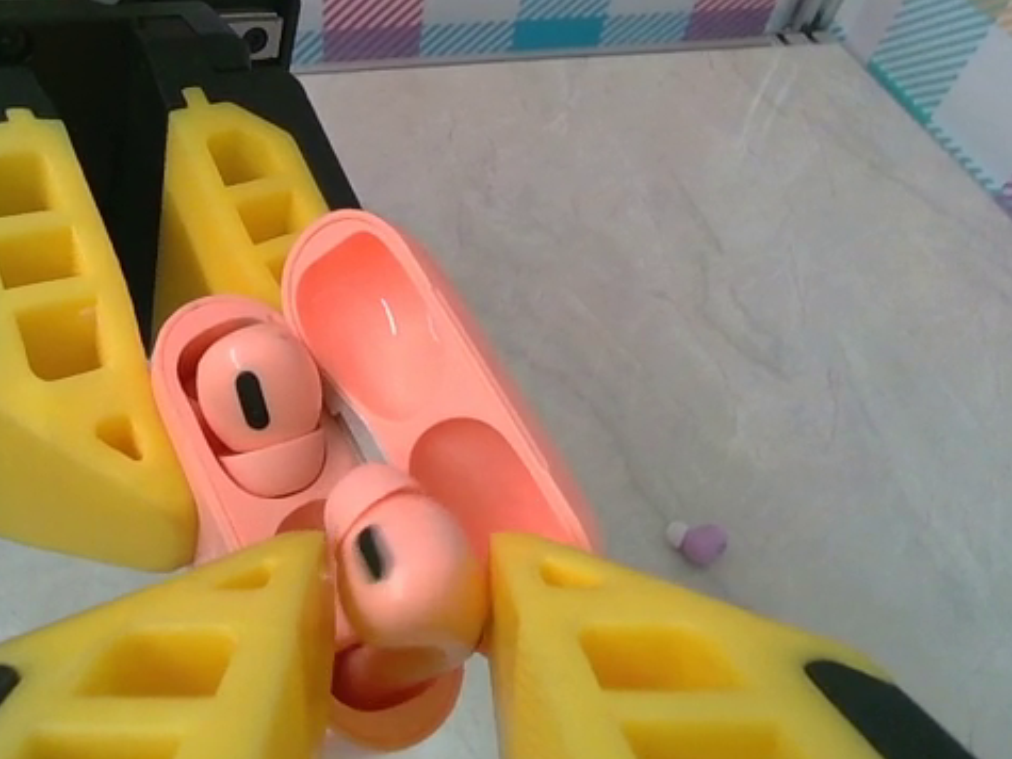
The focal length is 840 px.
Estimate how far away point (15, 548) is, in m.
0.382
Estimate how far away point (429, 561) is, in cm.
8.2
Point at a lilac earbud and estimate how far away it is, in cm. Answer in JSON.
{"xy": [702, 544], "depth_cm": 39.1}
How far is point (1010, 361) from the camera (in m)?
0.497
